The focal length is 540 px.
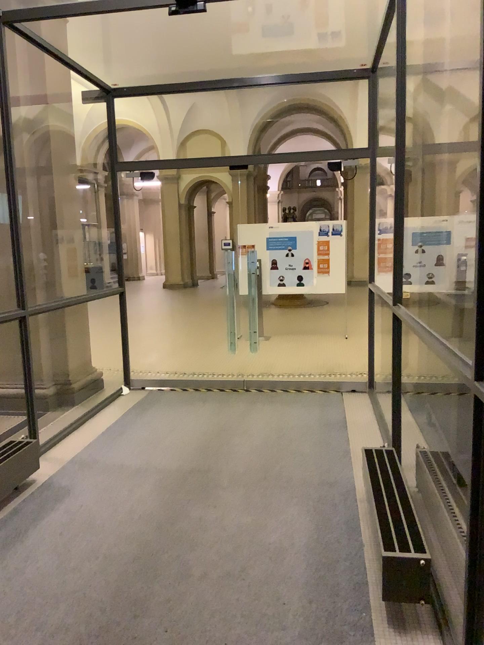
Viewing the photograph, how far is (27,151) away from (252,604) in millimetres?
3548

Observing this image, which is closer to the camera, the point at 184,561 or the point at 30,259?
the point at 184,561

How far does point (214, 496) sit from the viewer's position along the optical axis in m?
3.38

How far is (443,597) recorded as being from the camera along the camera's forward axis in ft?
7.99

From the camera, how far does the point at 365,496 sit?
9.16 feet

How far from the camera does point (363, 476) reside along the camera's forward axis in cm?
296

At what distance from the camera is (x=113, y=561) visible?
270 centimetres

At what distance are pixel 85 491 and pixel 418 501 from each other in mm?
2063

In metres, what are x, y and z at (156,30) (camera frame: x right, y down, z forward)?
(-0.66, -2.22, 4.16)

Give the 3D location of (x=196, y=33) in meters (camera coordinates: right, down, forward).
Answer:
(-0.35, -2.25, 4.26)

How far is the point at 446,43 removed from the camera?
449cm

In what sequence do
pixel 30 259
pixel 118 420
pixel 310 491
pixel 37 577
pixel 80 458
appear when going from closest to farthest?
1. pixel 37 577
2. pixel 310 491
3. pixel 80 458
4. pixel 30 259
5. pixel 118 420

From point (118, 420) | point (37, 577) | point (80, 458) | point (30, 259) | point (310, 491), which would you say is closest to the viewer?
point (37, 577)

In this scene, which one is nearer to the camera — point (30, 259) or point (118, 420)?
point (30, 259)

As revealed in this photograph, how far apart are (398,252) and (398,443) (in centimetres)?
133

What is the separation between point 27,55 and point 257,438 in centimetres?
349

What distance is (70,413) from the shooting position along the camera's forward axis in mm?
4906

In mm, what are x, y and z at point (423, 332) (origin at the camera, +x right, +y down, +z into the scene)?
(802, 75, 2350)

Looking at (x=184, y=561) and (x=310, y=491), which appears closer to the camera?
(x=184, y=561)

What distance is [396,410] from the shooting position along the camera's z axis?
2926mm

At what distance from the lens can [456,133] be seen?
14.9 feet

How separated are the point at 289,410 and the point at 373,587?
2.61 metres

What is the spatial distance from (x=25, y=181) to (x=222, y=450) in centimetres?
254
